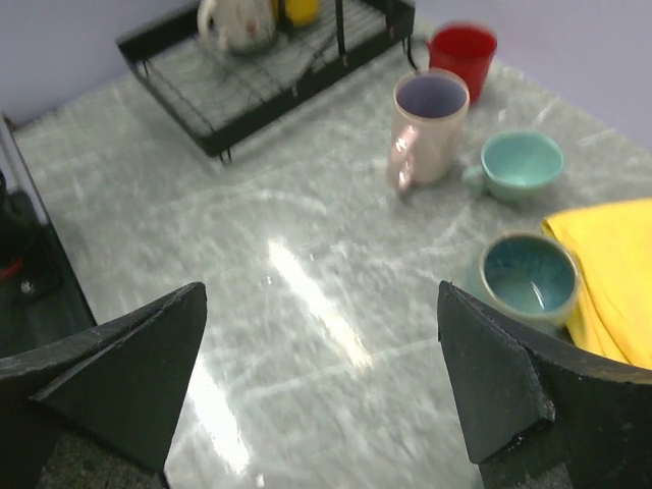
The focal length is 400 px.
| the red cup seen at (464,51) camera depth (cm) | 58.3 |
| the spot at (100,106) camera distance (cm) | 68.4 |
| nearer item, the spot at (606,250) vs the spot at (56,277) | spot at (606,250) |
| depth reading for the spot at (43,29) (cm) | 63.6 |
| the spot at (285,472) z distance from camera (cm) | 38.5 |
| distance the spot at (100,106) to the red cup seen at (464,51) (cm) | 60.4 |
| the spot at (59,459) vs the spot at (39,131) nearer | spot at (59,459) |
